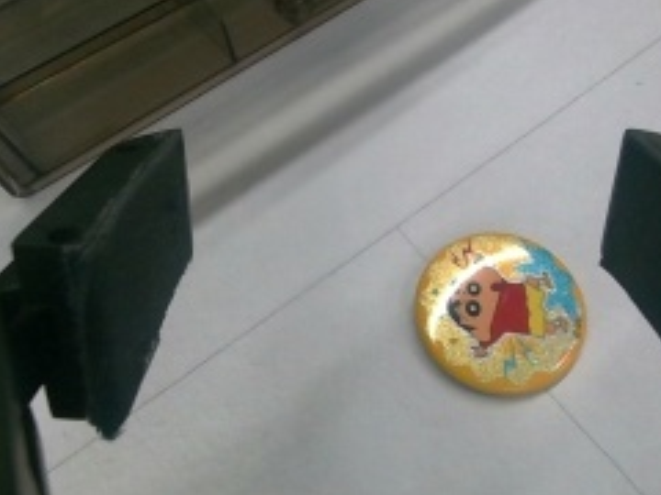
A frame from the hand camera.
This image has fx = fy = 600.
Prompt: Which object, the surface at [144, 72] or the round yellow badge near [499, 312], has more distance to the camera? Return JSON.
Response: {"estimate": "surface at [144, 72]"}

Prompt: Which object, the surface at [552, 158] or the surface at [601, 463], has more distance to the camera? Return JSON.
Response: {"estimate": "surface at [552, 158]"}

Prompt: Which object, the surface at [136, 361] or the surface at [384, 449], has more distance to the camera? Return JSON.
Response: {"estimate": "surface at [384, 449]"}

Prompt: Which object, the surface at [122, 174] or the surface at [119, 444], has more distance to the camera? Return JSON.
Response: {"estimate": "surface at [119, 444]"}

